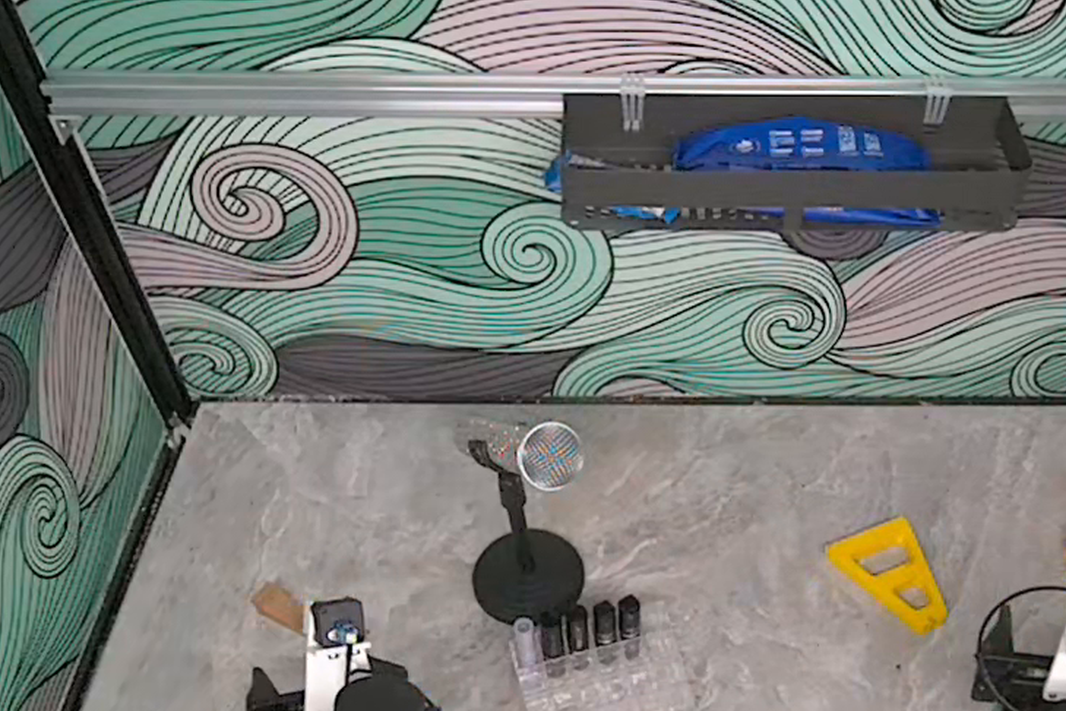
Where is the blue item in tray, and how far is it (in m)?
(774, 145), 0.945 m
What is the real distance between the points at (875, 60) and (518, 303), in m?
0.443
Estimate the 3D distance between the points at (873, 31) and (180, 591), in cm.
85.1
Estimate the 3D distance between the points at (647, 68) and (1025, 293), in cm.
49.5
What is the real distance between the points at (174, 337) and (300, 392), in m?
0.149
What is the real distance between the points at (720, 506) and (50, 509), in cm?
66.3
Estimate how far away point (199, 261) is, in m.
1.140
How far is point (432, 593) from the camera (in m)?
1.072
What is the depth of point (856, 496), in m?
1.154
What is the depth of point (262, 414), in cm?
122.1
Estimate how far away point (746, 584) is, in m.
1.074
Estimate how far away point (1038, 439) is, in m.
1.212
